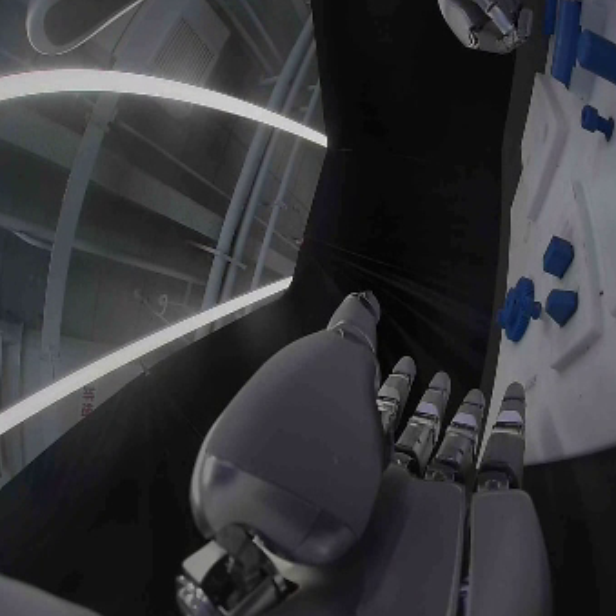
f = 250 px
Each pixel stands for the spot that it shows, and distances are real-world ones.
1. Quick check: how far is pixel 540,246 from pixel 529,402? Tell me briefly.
The distance from pixel 540,246 to pixel 529,402 is 119 mm.
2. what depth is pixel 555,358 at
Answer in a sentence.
The estimated depth of pixel 555,358 from the camera is 97 mm.
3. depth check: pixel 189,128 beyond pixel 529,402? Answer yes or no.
yes
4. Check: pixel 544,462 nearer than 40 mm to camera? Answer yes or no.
no
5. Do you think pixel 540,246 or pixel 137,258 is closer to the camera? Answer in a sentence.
Of the two, pixel 540,246 and pixel 137,258, the one nearest the camera is pixel 540,246.
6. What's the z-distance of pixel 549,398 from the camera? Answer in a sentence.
In this image, the depth of pixel 549,398 is roughly 101 mm.
